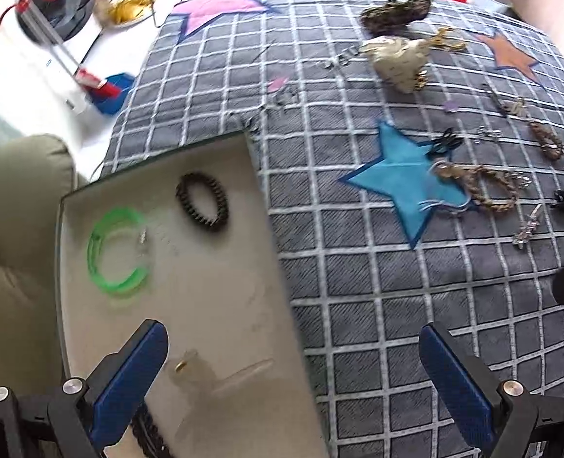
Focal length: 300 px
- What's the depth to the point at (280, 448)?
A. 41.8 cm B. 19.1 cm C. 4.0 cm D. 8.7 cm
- B.
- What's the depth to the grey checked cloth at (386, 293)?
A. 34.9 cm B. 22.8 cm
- B.
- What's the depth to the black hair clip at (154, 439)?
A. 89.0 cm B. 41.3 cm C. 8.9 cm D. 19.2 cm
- D.
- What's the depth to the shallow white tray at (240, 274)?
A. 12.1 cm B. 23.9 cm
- B.
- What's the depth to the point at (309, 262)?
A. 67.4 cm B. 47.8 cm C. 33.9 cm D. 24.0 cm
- D.
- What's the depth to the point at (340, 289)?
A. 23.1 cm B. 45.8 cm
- A.
